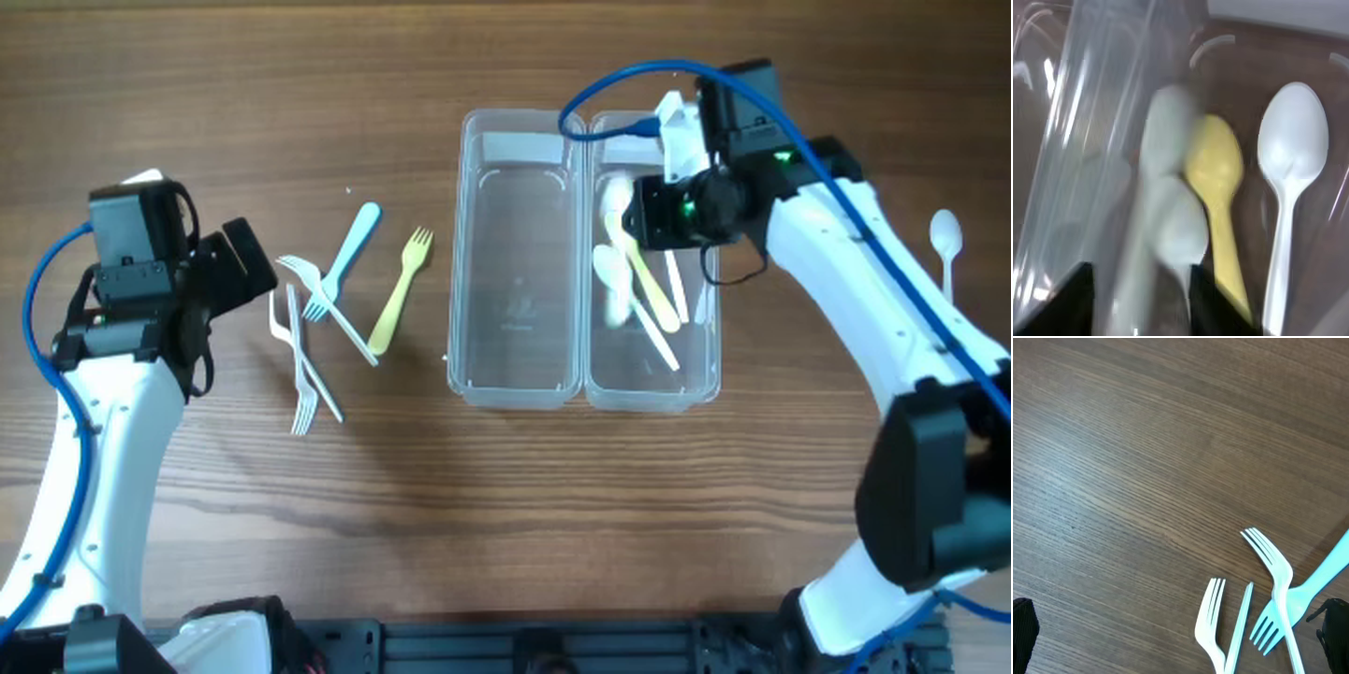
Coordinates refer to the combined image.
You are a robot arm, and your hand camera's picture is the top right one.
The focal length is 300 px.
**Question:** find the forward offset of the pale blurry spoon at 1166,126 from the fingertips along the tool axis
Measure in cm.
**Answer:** about 11.7cm

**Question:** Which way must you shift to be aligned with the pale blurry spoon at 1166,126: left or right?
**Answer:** right

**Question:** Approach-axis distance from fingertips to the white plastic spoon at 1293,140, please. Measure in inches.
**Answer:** about 3.8in

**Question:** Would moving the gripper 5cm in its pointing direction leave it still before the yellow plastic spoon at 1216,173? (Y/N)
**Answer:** Y

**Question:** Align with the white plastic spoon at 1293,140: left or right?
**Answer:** right

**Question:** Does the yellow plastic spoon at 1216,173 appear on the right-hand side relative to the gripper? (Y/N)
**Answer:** Y

